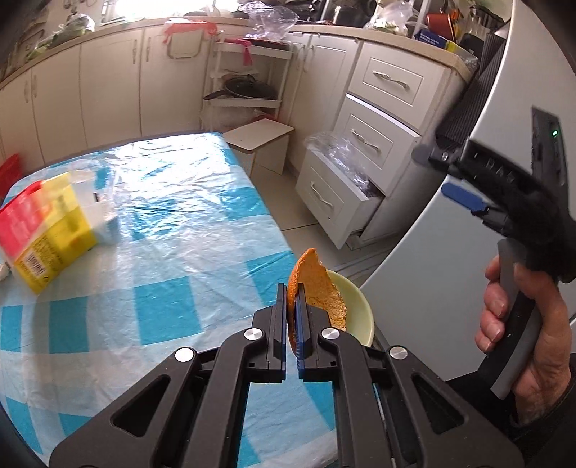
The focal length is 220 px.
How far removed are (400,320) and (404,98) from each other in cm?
59.7

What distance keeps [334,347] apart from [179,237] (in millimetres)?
193

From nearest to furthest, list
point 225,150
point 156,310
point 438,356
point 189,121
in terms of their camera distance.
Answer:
point 156,310, point 225,150, point 438,356, point 189,121

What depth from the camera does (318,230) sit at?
89.9cm

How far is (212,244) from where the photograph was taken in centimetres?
21.5

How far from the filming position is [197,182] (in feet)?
0.904

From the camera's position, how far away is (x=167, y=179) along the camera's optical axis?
26.8cm

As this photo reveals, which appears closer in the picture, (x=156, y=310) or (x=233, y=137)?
(x=156, y=310)

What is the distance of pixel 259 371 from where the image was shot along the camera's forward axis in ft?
0.212

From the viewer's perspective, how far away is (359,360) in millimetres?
63

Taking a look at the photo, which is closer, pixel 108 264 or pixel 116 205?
pixel 108 264

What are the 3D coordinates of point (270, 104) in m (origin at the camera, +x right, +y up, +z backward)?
(-0.082, 0.655, -0.985)

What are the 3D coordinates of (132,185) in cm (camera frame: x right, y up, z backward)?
(-21.0, 6.6, -24.5)

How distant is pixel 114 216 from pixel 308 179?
2.258ft

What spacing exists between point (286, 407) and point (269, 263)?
5.21 inches

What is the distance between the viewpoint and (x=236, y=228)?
0.235m

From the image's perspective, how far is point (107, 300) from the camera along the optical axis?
0.144m

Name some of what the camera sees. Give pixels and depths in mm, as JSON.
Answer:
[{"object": "blue checked table", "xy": [162, 259], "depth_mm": 189}, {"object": "pale yellow bin", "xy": [360, 310], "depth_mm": 411}]
